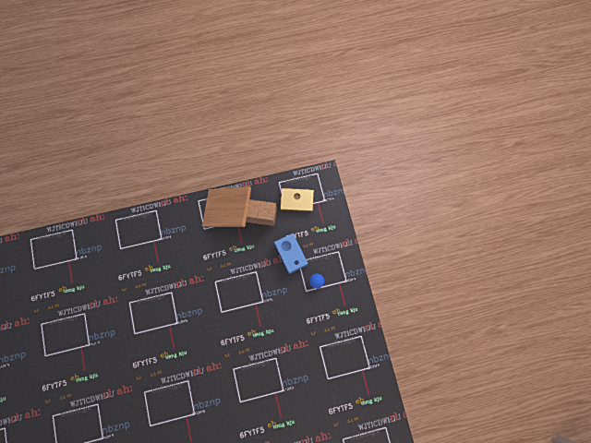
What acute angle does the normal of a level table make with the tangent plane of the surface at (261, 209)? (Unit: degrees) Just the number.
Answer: 90
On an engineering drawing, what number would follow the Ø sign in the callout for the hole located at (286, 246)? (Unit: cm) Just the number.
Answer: 2.5
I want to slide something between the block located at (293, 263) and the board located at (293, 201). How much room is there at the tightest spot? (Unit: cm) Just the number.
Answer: 6.2
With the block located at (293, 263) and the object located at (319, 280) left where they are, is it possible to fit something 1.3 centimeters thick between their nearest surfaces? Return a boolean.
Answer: true
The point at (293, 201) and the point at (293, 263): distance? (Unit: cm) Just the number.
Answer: 15.7
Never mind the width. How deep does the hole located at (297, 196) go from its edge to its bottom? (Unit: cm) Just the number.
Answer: 1.6
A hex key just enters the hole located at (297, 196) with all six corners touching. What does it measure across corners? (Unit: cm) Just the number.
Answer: 1.7
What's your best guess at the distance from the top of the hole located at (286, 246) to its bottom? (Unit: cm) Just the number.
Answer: 1.2
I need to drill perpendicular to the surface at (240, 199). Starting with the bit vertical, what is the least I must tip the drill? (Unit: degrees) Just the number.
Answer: 35
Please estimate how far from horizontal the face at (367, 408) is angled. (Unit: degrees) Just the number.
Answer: 0
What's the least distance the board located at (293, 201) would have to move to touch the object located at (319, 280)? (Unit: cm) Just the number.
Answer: 15.5
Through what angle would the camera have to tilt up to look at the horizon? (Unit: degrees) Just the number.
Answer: 78
